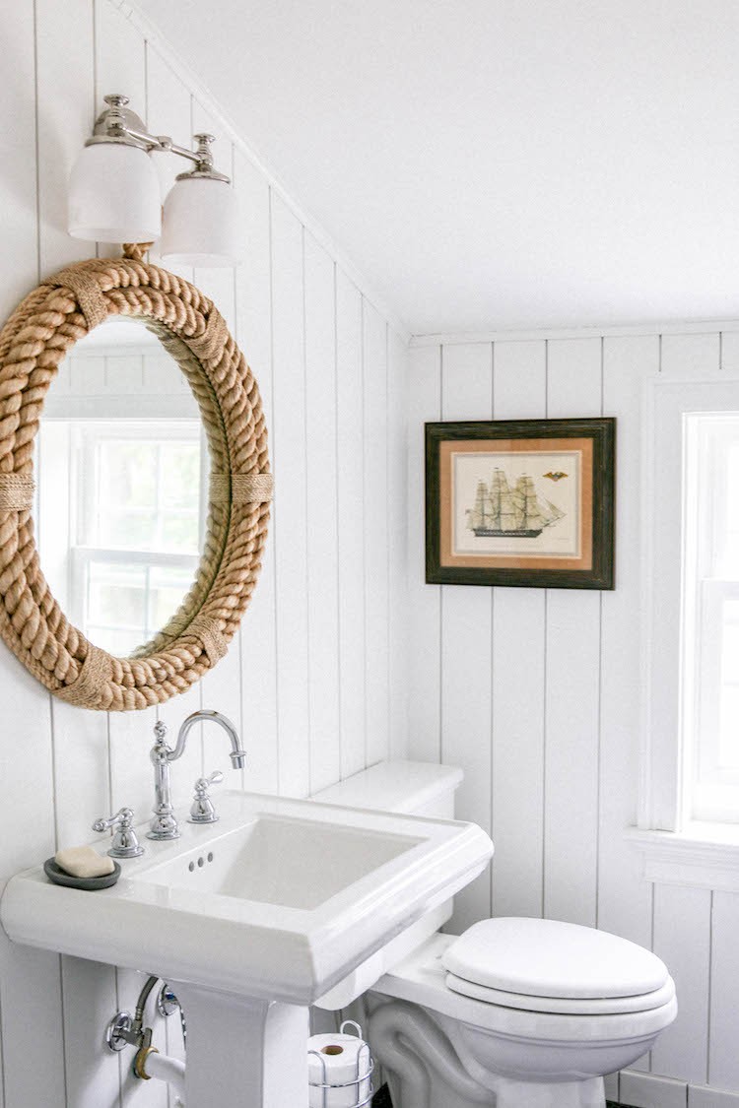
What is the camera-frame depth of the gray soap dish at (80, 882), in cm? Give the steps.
Edges: (43, 871), (120, 875)
Actual span across the view ≈ 10.4 cm
Span in pixels = √((120 − 43)² + (875 − 871)²) = 77 px
Focal length ≈ 1090 px
Distance = focal length × actual span ÷ span in pixels = 1090 × 10.4 ÷ 77 = 147.2 cm
